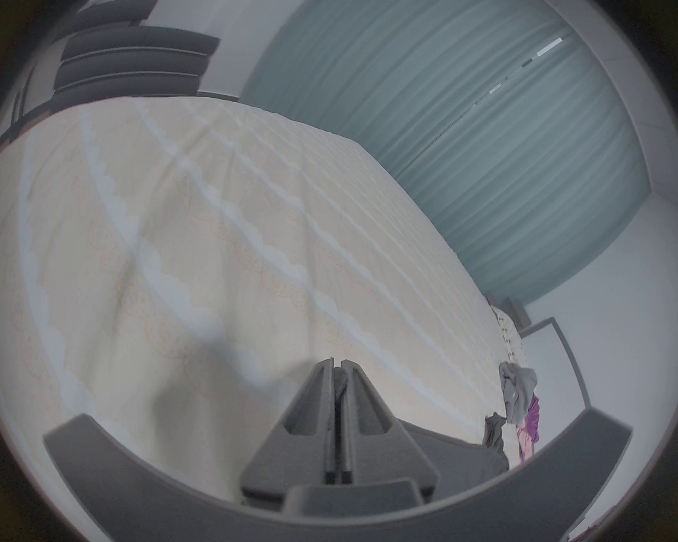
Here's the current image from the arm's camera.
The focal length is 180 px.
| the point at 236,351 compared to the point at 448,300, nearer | The point at 236,351. |
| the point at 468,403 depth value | 22.3 centimeters. |
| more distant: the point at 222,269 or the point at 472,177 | The point at 472,177. |
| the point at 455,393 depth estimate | 21.2 centimeters. |
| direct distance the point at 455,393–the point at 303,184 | 38.1 centimeters. |
